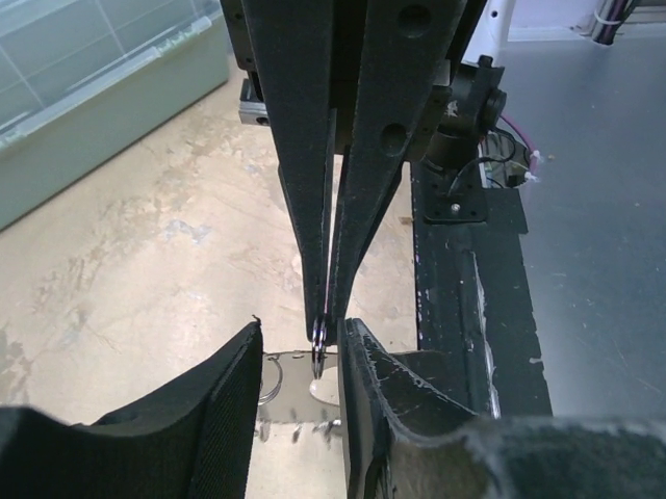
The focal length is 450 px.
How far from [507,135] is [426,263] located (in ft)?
0.698

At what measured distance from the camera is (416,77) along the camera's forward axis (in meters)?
0.112

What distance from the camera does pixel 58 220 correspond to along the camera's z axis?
1.793ft

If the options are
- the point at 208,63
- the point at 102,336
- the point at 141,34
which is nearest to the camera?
the point at 102,336

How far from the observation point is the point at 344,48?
0.113 m

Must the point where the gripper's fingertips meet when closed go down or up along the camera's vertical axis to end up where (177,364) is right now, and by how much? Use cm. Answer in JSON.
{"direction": "down", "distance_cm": 8.7}

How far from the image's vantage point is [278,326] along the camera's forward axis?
1.483 ft

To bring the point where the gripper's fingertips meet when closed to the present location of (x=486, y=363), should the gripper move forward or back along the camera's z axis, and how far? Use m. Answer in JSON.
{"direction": "forward", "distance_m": 0.266}

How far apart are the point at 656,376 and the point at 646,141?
31.4cm

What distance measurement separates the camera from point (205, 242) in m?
0.516

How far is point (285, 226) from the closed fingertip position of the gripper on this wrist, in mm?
381

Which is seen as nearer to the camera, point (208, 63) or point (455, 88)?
point (455, 88)

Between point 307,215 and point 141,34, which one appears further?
point 141,34

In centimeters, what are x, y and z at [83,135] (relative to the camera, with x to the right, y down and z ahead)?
(-30.3, -13.8, 53.8)

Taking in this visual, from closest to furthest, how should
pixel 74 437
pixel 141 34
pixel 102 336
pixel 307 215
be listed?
pixel 74 437
pixel 307 215
pixel 102 336
pixel 141 34

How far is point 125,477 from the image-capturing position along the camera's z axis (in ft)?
0.156

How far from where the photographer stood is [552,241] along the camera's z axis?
0.483 metres

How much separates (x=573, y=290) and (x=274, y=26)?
439 mm

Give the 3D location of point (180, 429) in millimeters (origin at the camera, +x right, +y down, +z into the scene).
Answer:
(-24, 29, 70)

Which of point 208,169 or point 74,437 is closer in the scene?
point 74,437

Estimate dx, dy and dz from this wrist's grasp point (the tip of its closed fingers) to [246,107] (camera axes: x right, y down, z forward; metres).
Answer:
(-0.026, -0.082, 0.031)

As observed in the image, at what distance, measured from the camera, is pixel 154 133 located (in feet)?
2.052

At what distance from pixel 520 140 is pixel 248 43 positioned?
519 mm

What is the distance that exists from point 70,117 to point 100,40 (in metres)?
0.094

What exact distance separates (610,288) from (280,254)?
1.129 feet

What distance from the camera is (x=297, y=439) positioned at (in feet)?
1.280

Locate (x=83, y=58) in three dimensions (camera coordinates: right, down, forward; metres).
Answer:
(-0.278, -0.213, 0.493)
